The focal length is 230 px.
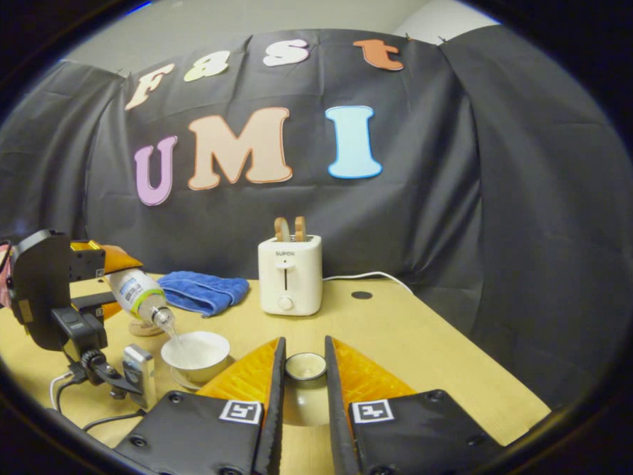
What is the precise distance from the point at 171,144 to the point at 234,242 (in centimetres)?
54.0

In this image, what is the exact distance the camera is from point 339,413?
6.2cm

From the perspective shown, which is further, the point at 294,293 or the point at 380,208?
the point at 380,208

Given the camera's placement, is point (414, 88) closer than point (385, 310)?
No

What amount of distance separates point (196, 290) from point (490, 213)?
0.85 metres

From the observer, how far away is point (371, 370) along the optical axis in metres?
0.10

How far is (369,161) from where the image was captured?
27.53 inches

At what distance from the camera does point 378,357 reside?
303 mm

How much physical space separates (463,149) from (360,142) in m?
0.35

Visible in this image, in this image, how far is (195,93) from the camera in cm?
71.0

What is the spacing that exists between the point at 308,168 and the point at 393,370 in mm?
695

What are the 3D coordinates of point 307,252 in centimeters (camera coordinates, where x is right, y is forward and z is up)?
(-1.7, 45.9, -3.5)

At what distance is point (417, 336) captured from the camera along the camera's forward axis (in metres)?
0.35

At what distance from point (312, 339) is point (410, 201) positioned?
1.720ft

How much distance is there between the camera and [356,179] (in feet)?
2.35

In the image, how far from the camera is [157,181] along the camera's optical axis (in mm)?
740

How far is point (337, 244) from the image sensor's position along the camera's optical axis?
72.6cm

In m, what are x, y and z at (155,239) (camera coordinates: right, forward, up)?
(-0.650, 0.766, 0.000)

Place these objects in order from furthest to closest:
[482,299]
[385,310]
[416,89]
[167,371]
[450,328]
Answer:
[416,89] > [482,299] > [385,310] > [450,328] > [167,371]

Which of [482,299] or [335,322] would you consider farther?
[482,299]

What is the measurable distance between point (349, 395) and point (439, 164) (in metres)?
0.74

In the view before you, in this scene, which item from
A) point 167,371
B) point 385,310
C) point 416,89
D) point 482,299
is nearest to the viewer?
point 167,371

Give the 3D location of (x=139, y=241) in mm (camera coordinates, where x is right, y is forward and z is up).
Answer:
(-743, 760, -9)
